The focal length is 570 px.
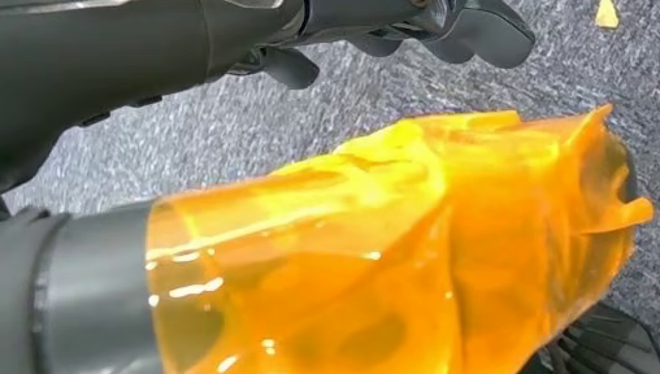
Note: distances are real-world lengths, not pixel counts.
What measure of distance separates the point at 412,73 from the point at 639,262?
33.4 centimetres

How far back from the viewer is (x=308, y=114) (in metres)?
0.787

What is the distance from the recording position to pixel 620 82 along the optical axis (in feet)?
1.756

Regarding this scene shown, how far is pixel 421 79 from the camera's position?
2.219 feet

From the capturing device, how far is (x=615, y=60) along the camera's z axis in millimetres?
538

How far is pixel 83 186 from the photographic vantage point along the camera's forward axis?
3.734 ft

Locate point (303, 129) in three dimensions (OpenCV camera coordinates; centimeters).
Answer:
(-3.5, -8.0, 79.2)

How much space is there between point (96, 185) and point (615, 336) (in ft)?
3.074

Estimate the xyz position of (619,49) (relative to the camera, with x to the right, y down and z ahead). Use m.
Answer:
(0.288, -0.137, 0.536)

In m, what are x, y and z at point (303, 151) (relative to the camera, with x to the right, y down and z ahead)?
(-0.035, -0.050, 0.794)

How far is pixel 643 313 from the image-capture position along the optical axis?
20.69 inches

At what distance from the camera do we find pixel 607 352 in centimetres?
53.6

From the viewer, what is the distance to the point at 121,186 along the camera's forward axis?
106.1 centimetres

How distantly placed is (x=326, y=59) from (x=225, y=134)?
22.1 centimetres

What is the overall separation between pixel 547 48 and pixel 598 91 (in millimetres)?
72

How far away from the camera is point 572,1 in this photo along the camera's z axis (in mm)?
564
